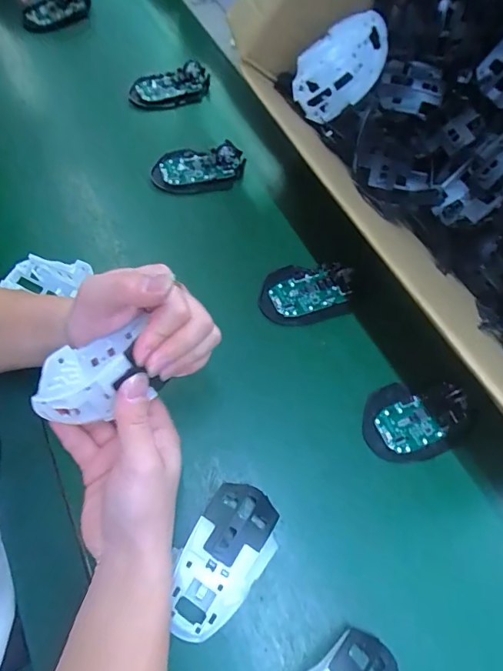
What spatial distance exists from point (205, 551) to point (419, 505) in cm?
19.9

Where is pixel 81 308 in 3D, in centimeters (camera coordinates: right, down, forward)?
(-11.4, -1.8, 29.6)

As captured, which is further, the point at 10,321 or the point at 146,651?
the point at 10,321

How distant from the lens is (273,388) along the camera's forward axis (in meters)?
0.45

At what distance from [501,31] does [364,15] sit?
0.411 ft

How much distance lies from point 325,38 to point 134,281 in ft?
1.13

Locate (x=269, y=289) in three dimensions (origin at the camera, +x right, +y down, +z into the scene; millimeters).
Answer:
(20, -49, 477)

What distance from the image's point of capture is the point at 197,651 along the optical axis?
332 millimetres

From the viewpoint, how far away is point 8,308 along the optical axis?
0.35 m

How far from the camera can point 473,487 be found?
1.355 feet

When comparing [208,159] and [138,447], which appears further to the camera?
[208,159]

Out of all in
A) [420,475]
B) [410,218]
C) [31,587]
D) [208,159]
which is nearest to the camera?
[31,587]

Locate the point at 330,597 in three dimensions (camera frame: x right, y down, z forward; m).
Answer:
(0.064, 0.214, 0.361)

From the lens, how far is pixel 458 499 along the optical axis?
0.41 metres

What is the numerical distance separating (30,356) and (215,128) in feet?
1.35

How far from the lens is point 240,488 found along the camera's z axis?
0.38 metres

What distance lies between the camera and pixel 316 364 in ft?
1.51

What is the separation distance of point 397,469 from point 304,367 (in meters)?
0.13

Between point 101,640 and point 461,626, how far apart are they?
28.6cm

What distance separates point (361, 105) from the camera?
461 millimetres

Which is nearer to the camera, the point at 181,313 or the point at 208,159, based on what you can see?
the point at 181,313

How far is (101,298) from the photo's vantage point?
0.940 feet

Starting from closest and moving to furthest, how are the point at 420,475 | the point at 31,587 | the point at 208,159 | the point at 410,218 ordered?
1. the point at 31,587
2. the point at 420,475
3. the point at 410,218
4. the point at 208,159
